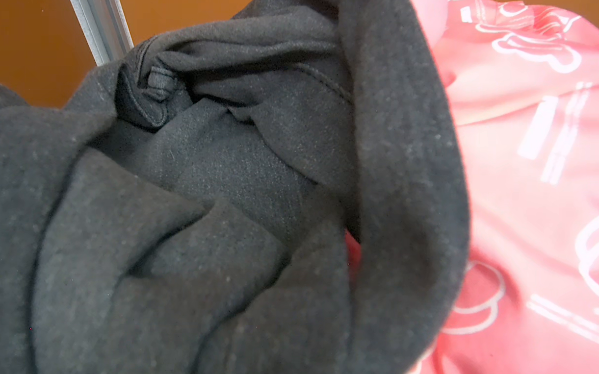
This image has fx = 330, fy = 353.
> How far into the scene is the spot at (329, 61), counting from the camera (inches)?
6.1 inches
> What distance separates the spot at (92, 371) from the pink garment at (564, 205) (inches)?
6.4 inches
> Distance of the pink garment at (564, 205) from camera < 8 inches?
yes
> Which of the spot at (18, 46) and the dark garment at (181, 230) is at the greater distance from the camera?
the spot at (18, 46)
> Between the spot at (545, 149) and the dark garment at (181, 230), what's the distance (inches)?
5.7 inches
